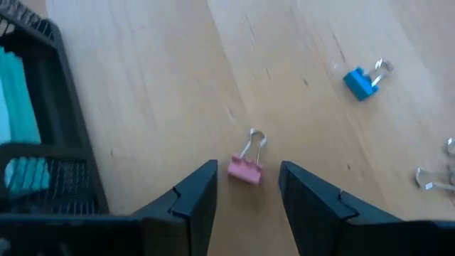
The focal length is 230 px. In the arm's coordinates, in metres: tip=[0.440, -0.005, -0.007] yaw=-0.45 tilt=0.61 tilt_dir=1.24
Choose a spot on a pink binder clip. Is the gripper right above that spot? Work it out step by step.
Pink binder clip: at (245, 169)
Going straight down, the gripper lands at: (250, 170)
Error right in the image ≈ -0.004 m
Error up in the image ≈ 0.000 m
Image right, in the arm's axes = (cos(yaw), sin(yaw)) = (cos(-0.45), sin(-0.45)) = (0.900, -0.435)
Image up, in the arm's axes = (-sin(yaw), cos(yaw)) = (0.435, 0.900)
Move = error right × image right + error up × image up = -0.004 × (0.900, -0.435) + 0.000 × (0.435, 0.900) = (-0.004, 0.002) m
Target = tip + move = (0.440, -0.005) + (-0.004, 0.002) = (0.436, -0.003) m
Distance to move = √((-0.004)² + 0.002²) = 0.004 m
Lined up (within 0.02 m)? 0.004 < 0.02, so yes
